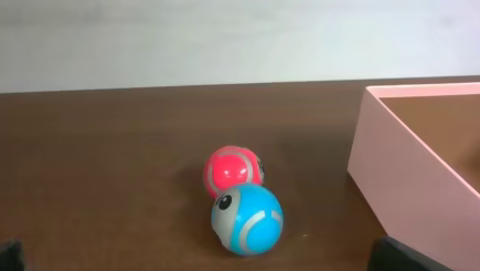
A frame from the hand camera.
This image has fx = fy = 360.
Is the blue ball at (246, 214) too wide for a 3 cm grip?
Yes.
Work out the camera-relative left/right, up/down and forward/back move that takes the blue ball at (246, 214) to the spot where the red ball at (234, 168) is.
Left 0.5 cm / up 2.9 cm / forward 5.3 cm.
